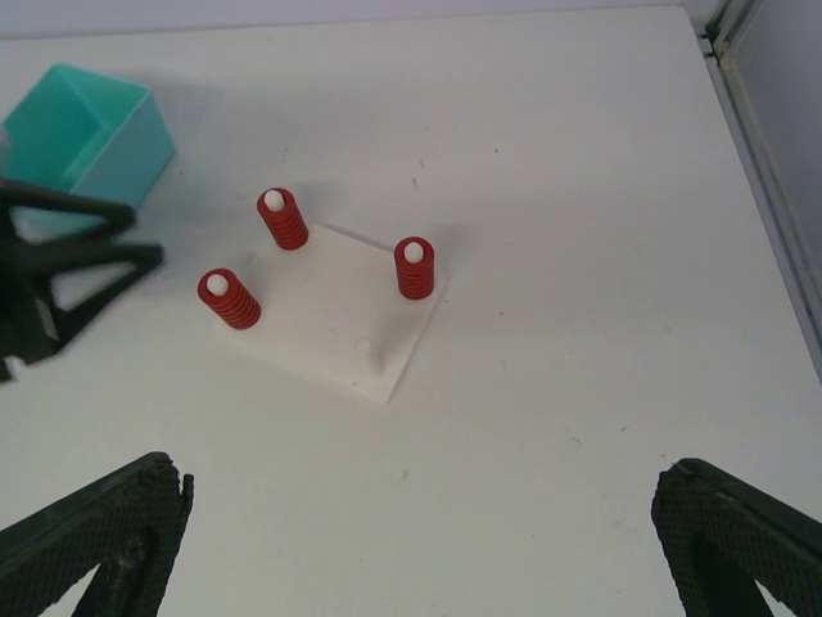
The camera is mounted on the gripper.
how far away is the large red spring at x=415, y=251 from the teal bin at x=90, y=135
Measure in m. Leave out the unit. 0.384
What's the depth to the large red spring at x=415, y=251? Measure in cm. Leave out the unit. 37.4
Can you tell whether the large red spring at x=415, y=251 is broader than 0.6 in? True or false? true
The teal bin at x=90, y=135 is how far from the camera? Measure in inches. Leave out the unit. 20.1
